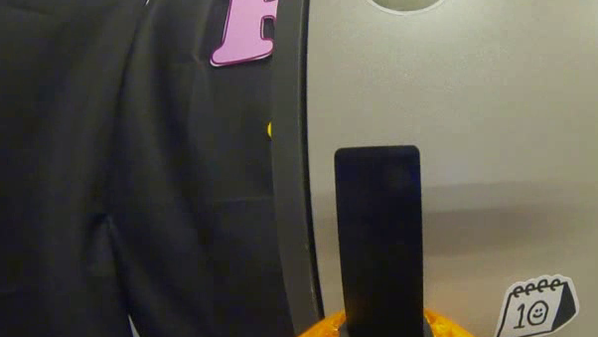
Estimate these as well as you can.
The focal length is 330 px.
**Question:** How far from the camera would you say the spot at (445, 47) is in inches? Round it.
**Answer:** approximately 5 in

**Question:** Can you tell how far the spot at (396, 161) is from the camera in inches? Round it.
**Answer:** approximately 4 in

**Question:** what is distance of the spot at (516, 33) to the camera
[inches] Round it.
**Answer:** approximately 5 in

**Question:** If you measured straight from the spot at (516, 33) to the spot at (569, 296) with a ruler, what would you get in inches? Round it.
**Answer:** approximately 6 in

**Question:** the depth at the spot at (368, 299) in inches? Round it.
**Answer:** approximately 5 in

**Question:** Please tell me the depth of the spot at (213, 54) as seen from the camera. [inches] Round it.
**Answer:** approximately 29 in

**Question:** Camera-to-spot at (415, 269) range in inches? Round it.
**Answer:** approximately 4 in

